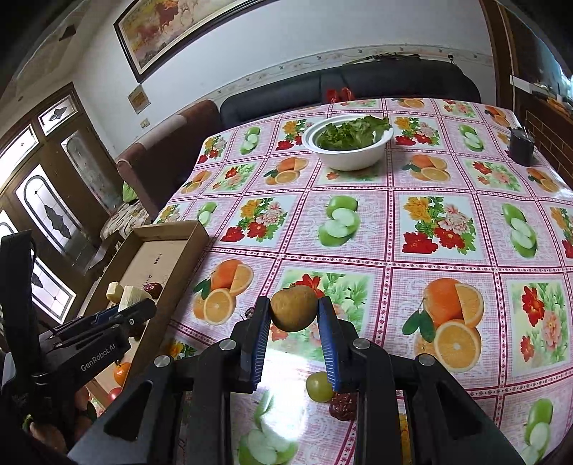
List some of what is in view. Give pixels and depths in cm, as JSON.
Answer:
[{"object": "small brown round fruit", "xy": [294, 308], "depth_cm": 11.0}, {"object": "dark date", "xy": [341, 406], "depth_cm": 12.3}, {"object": "table", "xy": [447, 250], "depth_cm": 19.0}, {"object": "green grape", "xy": [318, 386], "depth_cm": 13.7}]

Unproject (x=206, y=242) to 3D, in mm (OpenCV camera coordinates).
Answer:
(-131, -6, 319)

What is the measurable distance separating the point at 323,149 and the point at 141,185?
127.3 cm

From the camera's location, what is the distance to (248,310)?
0.726 ft

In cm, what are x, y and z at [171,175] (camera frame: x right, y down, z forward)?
(-82.7, -48.6, 128.5)

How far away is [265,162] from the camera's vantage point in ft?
1.414

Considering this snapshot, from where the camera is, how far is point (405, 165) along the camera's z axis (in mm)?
298

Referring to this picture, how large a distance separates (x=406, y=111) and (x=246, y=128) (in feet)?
1.267

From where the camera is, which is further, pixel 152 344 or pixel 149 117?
pixel 149 117

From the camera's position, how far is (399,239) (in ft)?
0.724

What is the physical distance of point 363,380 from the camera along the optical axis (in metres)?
0.061

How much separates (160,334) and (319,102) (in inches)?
56.51

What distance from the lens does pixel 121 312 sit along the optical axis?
0.461 feet

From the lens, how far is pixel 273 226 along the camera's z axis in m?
0.295

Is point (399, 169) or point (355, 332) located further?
point (399, 169)

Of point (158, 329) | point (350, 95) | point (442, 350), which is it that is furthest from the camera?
point (350, 95)

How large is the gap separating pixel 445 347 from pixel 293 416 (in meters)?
0.136

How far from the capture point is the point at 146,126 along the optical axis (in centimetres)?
186.3
